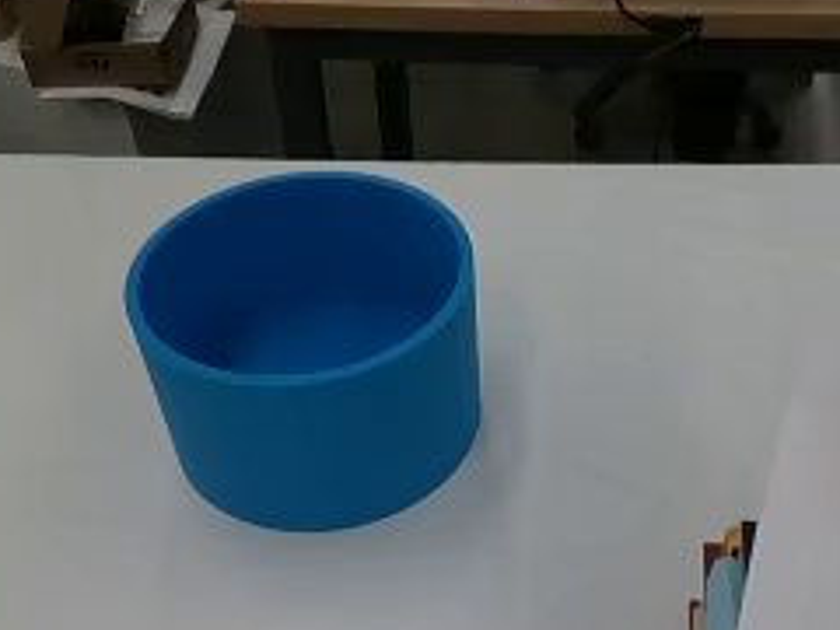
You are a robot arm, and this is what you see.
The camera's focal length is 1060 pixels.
1. Tell me if the blue round bowl located at (302, 306) would slide into a 300 mm opening without touching the sides. Answer in JSON.
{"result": true}
2. Where along the depth axis is the blue round bowl located at (302, 306), counting from the camera in millimeters? Answer in JSON.
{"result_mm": 605}
